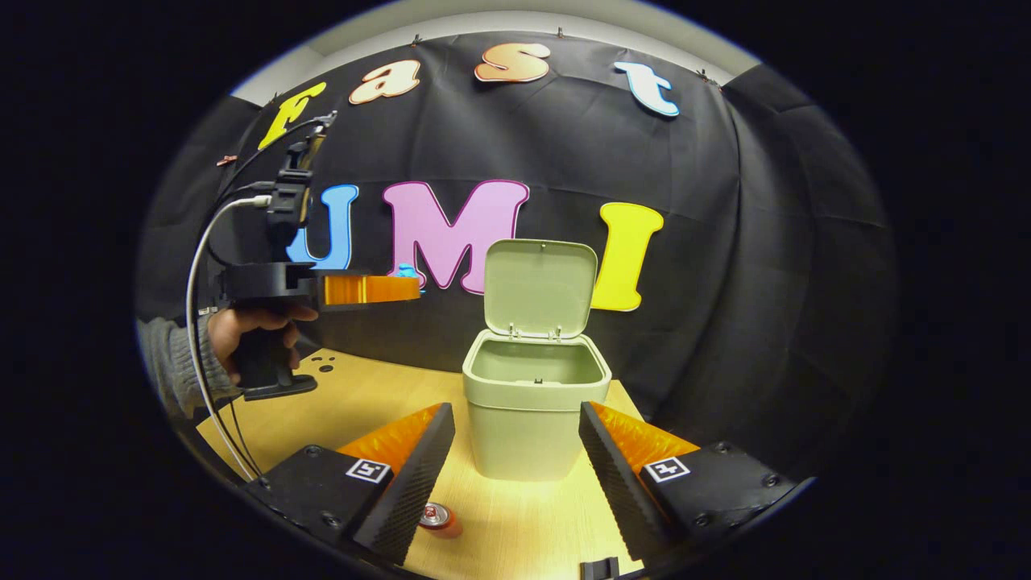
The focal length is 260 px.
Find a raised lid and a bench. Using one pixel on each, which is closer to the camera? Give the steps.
Raised lid: at (540, 286), depth ≈ 44.6 cm
Bench: at (378, 395), depth ≈ 59.4 cm
Comparison: 44.6 < 59.4
Closer to the camera: raised lid
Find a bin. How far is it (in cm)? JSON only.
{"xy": [532, 402], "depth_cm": 28.6}
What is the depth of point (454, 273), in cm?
59.6
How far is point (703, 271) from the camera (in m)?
0.567
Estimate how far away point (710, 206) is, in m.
0.502
